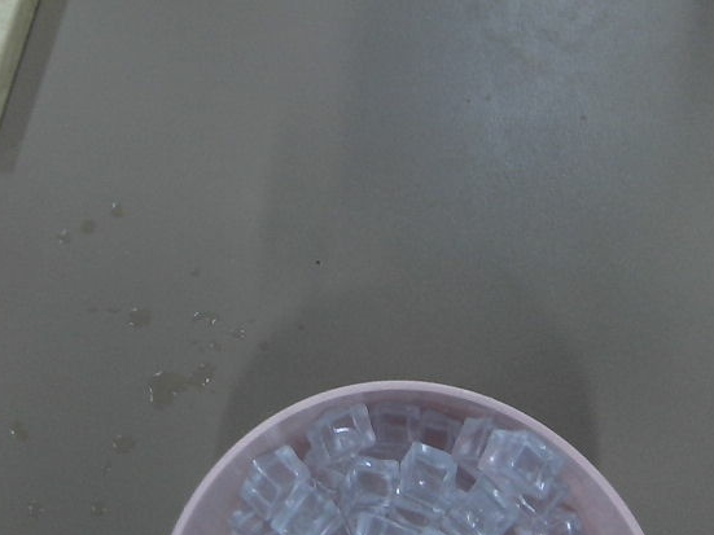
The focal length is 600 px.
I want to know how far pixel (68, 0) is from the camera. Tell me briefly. In camera coordinates, pixel (68, 0) has a depth of 401 mm.
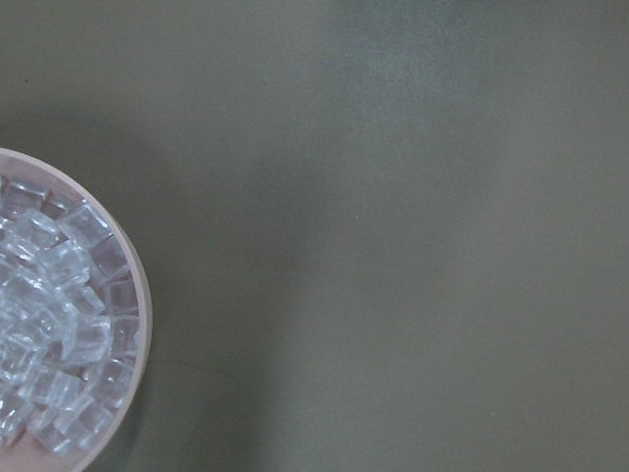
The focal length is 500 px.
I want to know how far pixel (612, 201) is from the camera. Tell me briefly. In camera coordinates, pixel (612, 201) has a depth of 372 mm.
